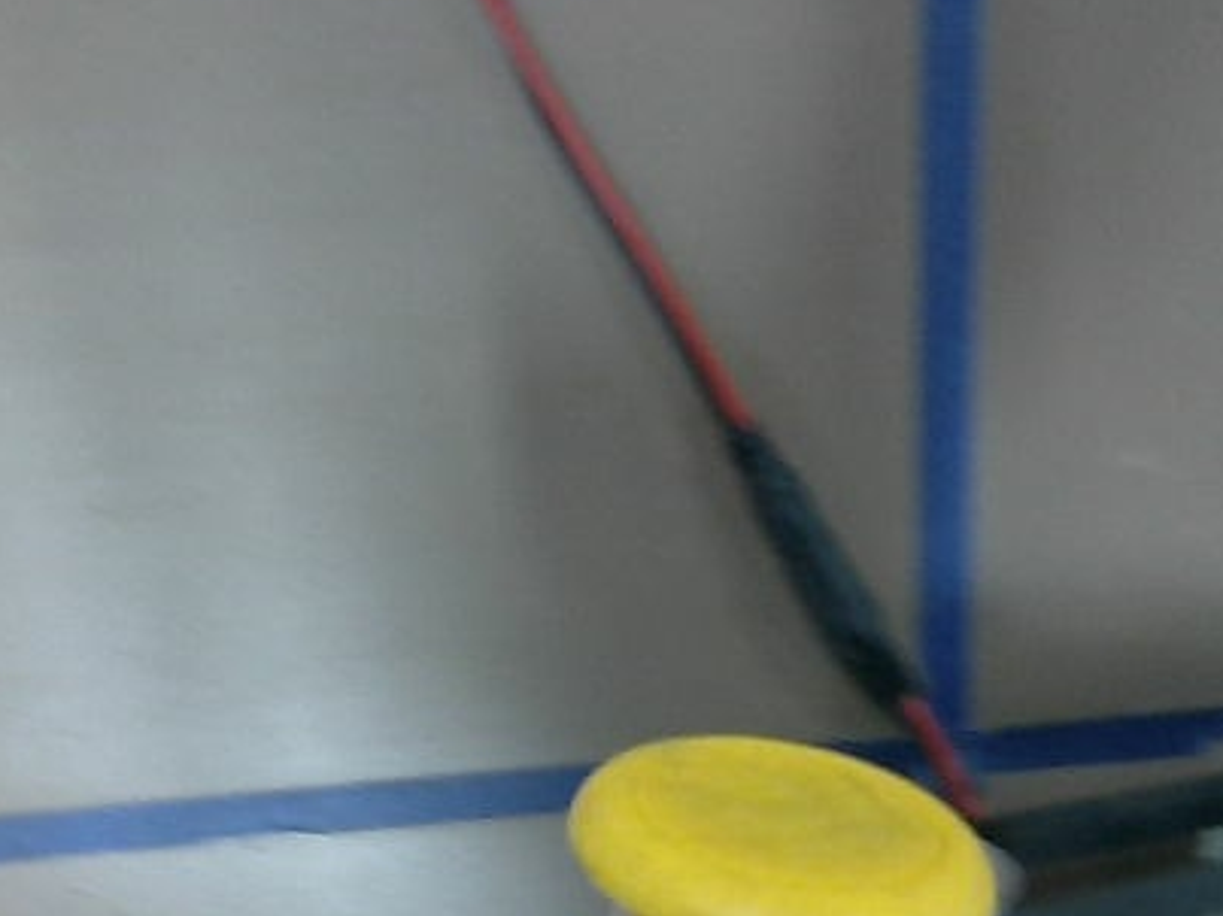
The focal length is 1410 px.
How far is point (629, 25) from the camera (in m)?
0.23
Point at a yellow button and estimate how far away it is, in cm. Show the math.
Position in the image: (784, 856)
Edges: (572, 828), (992, 888)
Size in the image = √((992 - 572)² + (888 - 828)²) = 424 px
True size ≈ 3.8 cm
Distance from the camera = focal length × true size / size in the image = 1410 × 3.8 / 424 = 12.6 cm
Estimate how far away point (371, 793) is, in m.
0.27
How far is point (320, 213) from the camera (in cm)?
23.7
